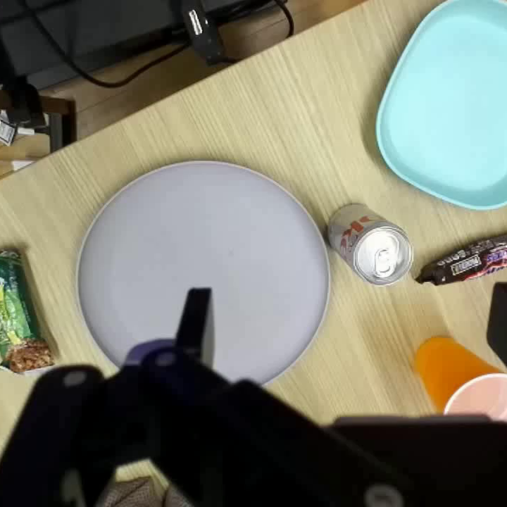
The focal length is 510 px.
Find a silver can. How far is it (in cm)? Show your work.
Position in the image: (372, 242)
Edge pixels: (352, 270), (386, 219)
Size in pixels = sqrt((386 - 352)^2 + (270 - 219)^2) = 61 px
True size ≈ 5.4 cm
Distance from the camera = focal length * true size / size in pixels = 510 * 5.4 / 61 = 45.1 cm
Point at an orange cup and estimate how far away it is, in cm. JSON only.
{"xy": [460, 377], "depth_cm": 49.7}
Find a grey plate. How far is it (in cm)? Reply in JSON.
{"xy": [201, 253], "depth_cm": 54.2}
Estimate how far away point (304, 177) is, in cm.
53.3
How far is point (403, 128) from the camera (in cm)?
52.5
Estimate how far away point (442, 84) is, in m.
0.52
